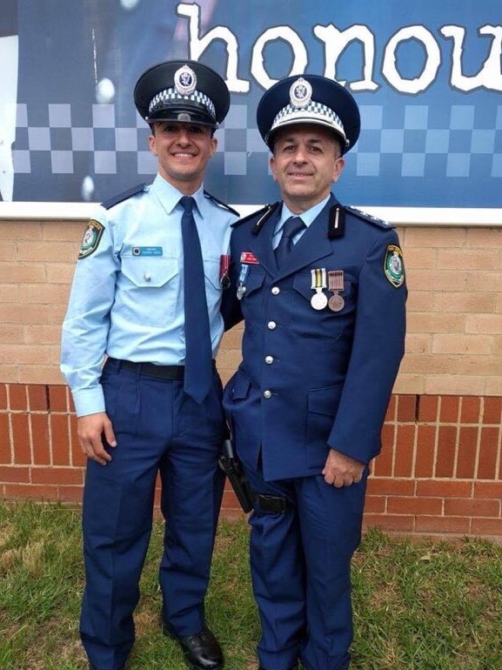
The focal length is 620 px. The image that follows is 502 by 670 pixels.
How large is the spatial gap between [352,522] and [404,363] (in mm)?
1159

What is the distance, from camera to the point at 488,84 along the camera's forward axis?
8.98 ft

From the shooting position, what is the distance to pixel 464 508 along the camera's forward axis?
310 centimetres

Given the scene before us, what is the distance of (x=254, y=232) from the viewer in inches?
81.8

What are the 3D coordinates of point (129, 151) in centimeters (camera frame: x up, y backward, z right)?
(85, -288, -56)

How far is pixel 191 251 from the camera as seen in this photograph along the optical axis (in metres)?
2.03

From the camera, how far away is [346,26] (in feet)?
8.92

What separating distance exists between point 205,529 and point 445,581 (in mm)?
1229

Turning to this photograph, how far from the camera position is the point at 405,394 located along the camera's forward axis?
3.01 m

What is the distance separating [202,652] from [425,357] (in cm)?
162

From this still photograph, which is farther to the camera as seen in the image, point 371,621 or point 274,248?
point 371,621

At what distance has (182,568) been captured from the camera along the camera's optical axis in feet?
7.43

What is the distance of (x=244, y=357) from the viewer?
2129 millimetres

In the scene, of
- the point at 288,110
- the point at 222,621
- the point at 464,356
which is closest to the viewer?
the point at 288,110

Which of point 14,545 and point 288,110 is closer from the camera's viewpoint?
point 288,110

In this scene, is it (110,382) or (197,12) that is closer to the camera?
(110,382)

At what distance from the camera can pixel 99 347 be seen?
2.04 m

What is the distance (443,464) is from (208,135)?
6.45 feet

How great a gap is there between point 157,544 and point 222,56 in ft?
7.47

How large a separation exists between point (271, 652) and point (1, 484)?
1.78 m

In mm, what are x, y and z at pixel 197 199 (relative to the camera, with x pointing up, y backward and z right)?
(459, -2109, -180)

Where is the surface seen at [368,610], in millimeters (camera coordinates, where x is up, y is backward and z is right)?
(-1129, -2552, 482)

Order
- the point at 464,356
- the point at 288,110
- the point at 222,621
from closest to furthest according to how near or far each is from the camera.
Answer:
the point at 288,110, the point at 222,621, the point at 464,356
